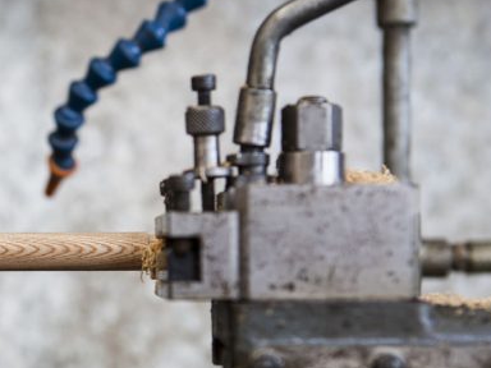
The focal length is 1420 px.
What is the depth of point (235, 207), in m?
0.605
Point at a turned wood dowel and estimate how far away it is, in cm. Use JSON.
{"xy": [56, 252], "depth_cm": 68.4}
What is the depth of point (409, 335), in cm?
59.3
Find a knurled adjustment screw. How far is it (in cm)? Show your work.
Position in the image: (203, 109)
Edge pixels: (203, 134), (205, 74)
Span in pixels = sqrt((205 - 203)**2 + (134 - 74)**2) = 60 px
Physical span ~ 2.7 cm
Depth = focal length * physical span / span in pixels = 1420 * 2.7 / 60 = 63.9 cm
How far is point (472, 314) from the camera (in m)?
0.599
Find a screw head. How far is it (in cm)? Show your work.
Position in the image: (312, 125)
Edge pixels: (281, 125), (342, 125)
Span in pixels = 342 - 281 = 61 px
Physical span ~ 2.6 cm
Depth = focal length * physical span / span in pixels = 1420 * 2.6 / 61 = 60.5 cm
